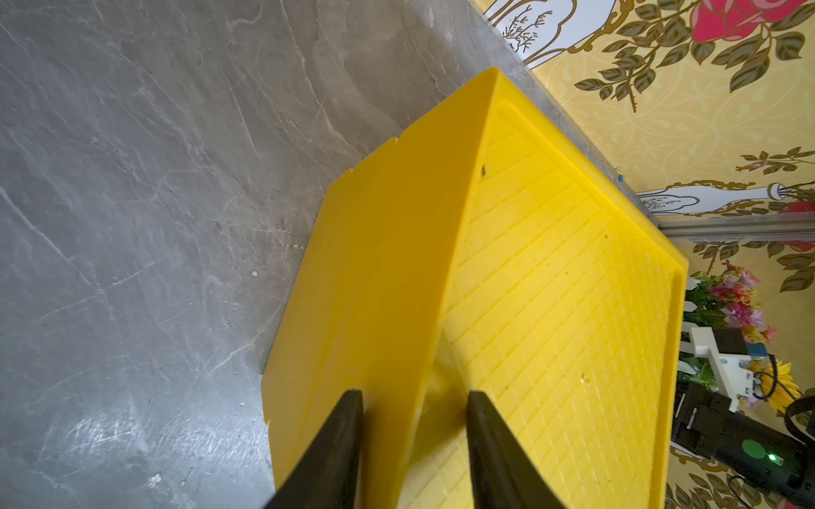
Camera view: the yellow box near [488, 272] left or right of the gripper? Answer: Right
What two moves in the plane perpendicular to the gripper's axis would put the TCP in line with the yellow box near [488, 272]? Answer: Right 2.9 centimeters, up 3.3 centimeters
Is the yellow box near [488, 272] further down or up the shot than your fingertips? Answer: Up
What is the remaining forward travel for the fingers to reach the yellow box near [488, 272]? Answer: 2.7 centimeters
